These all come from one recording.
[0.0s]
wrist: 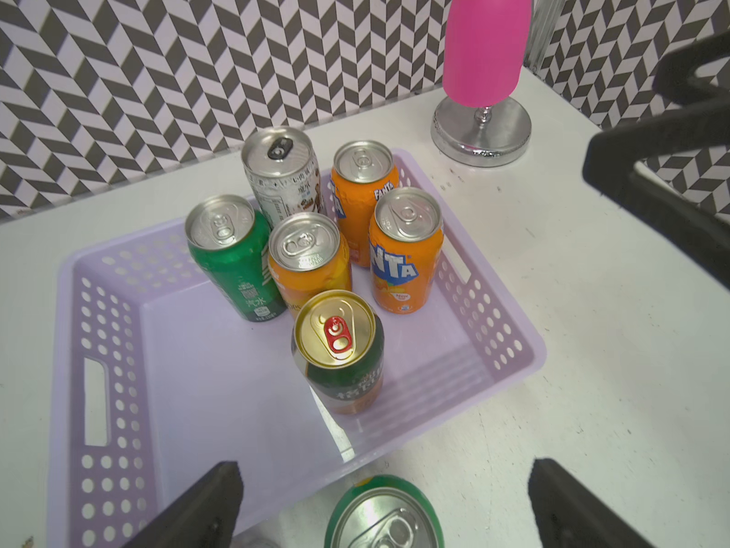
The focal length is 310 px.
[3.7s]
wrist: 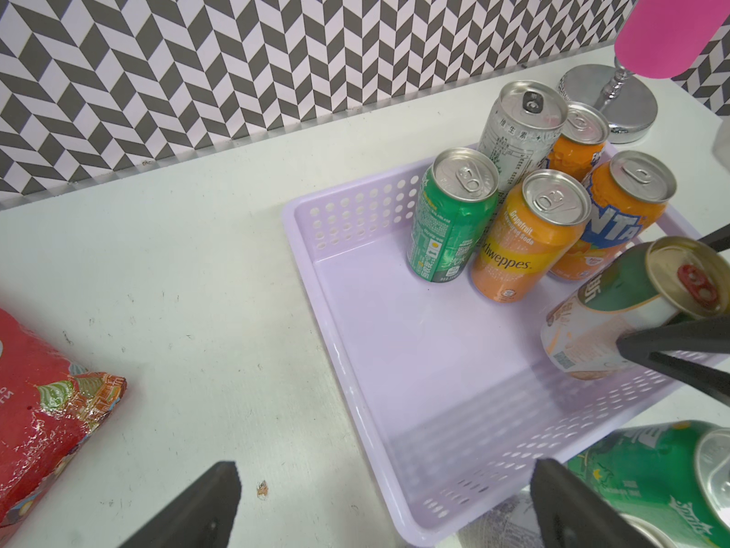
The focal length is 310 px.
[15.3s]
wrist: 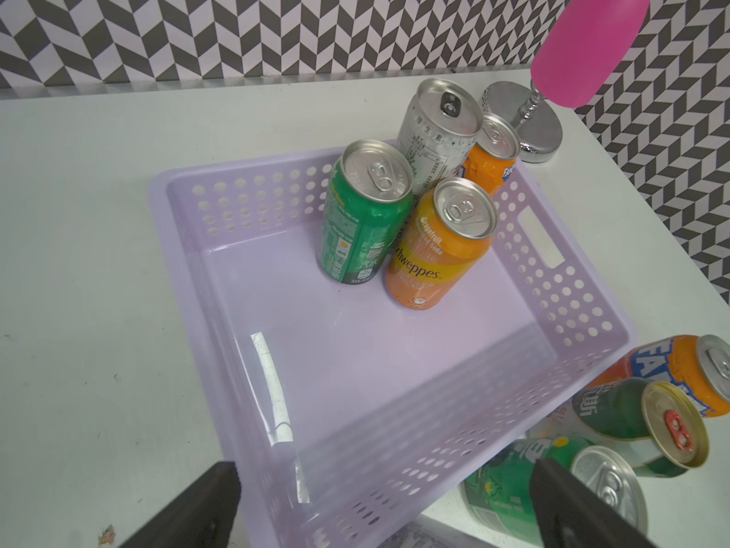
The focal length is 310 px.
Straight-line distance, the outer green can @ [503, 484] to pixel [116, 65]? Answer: The distance is about 20.5 inches.
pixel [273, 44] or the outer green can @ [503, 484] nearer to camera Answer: Closer: the outer green can @ [503, 484]
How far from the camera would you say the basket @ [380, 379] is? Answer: 11.0 inches or so.
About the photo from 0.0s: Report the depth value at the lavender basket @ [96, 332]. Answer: Maybe 10.6 inches.
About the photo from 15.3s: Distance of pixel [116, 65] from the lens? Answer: The depth is 13.8 inches.
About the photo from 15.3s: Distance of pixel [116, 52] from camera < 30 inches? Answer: yep
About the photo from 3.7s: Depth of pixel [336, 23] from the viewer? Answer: Its depth is about 15.8 inches.
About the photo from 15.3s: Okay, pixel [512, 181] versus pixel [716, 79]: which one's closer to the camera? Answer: The closer one is pixel [512, 181].
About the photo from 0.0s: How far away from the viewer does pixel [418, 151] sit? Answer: About 18.9 inches from the camera.
